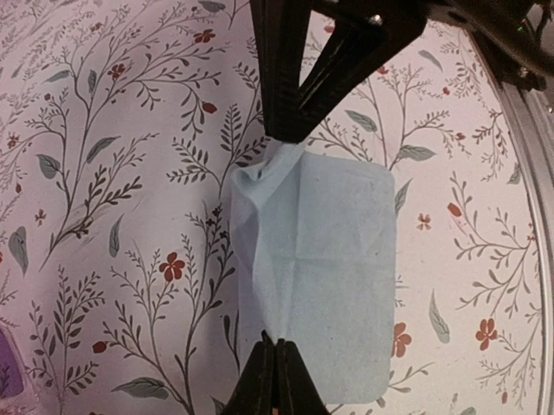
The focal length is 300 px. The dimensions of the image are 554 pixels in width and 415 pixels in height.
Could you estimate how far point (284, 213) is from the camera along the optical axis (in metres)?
0.148

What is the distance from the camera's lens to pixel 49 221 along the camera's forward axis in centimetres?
15.0

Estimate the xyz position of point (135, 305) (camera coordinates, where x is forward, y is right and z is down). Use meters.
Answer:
(0.136, -0.072, 0.053)

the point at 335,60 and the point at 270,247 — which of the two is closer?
the point at 335,60

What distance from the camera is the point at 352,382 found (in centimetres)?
12.5

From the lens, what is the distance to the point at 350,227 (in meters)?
0.155

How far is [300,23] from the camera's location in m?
0.087

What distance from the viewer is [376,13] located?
0.290ft

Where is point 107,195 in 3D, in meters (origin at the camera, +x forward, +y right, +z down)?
(0.157, -0.099, -0.005)

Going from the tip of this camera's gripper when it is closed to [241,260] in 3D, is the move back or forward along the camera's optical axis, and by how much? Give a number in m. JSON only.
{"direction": "forward", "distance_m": 0.049}

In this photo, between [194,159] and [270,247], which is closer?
[270,247]

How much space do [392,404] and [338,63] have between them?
167 millimetres

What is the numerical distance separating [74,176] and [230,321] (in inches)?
5.30

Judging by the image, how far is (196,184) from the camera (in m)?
0.161

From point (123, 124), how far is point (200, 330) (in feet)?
0.455

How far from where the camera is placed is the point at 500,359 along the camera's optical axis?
12.6 cm

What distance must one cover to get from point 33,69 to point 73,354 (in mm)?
261

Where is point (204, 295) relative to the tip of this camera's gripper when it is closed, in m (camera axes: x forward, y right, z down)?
(0.046, -0.035, -0.006)

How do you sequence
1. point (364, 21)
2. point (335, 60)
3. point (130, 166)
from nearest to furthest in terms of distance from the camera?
point (364, 21), point (335, 60), point (130, 166)

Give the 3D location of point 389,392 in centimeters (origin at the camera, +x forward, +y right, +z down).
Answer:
(12.3, 5.9, 9.7)

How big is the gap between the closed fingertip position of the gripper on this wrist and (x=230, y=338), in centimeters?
4.7

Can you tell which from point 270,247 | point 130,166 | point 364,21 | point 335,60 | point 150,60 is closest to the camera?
point 364,21

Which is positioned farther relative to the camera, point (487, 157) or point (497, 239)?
point (487, 157)

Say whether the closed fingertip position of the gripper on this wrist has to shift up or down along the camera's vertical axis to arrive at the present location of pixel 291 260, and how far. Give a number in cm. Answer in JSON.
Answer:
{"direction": "up", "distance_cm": 2.3}

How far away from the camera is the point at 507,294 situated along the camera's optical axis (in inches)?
5.55

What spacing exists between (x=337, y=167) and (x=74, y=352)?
18.5cm

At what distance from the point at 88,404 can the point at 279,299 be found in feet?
0.407
